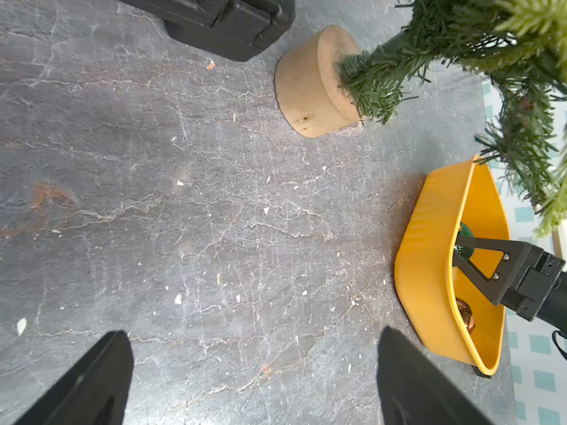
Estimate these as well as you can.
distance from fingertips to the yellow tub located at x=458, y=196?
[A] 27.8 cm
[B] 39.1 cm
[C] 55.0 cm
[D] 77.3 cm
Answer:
B
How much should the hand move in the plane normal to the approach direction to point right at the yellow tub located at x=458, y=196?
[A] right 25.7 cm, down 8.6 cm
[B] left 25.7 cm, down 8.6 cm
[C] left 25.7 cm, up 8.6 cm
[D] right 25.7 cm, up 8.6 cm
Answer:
A
